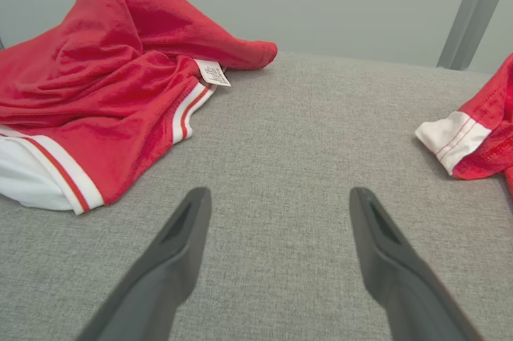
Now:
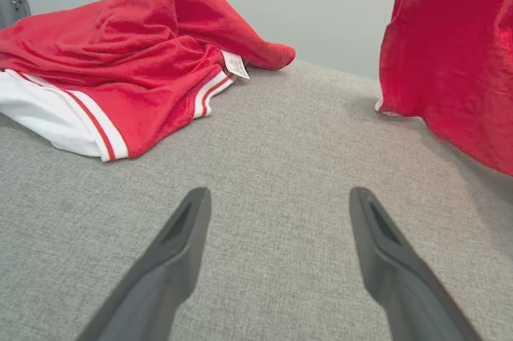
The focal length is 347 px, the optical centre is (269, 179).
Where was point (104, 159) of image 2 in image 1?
[77, 212]
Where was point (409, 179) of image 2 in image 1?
[424, 174]
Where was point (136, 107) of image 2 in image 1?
[107, 143]
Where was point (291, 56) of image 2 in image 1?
[273, 51]
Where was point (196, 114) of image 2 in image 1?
[176, 138]
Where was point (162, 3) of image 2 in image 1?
[118, 20]
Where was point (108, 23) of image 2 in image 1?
[64, 53]
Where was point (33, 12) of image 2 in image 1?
[1, 46]
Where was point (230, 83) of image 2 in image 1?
[210, 95]
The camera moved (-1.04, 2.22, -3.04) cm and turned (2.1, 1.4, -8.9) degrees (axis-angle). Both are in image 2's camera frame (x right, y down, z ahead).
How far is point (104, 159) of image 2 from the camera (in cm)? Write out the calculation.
In image 1: (77, 212)
Lens distortion: small
Without the rotation = (77, 212) rotated by (-2.1, -1.4, 8.9) degrees = (61, 194)
Disparity in x = 61 - 104 = -43 px
Pixels from centre = 61 - 269 = -208 px
Depth = (focal length · move right - pixels from centre · move ahead) / disparity = (347 · (-1.04) - (-208) · (-3.04)) / (-43) = (-360.88 - 632.32) / (-43) = -993.2 / (-43) = 23.1 cm
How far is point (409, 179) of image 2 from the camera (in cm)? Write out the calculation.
In image 1: (424, 174)
Lens distortion: small
Without the rotation = (424, 174) rotated by (-2.1, -1.4, 8.9) degrees = (412, 210)
Disparity in y = 210 - 179 = 31 px
Pixels from centre = 210 - 179 = 31 px
Depth = (focal length · move down - pixels from centre · move ahead) / disparity = (347 · 2.22 - 31 · (-3.04)) / 31 = (770.34 - (-94.24)) / 31 = 864.58 / 31 = 27.9 cm
